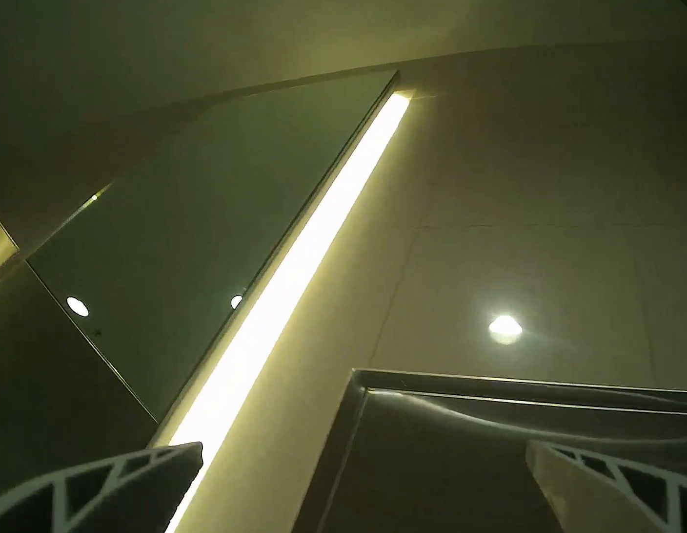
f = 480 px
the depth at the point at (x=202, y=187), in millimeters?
About 946 mm.
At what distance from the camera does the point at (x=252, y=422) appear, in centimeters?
About 51.4 cm.
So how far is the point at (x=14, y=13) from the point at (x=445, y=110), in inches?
About 66.6 in.
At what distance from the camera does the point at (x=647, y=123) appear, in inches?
About 33.0 in.
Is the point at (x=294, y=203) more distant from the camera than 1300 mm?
Nope.
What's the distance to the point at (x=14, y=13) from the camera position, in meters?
About 1.666 m.
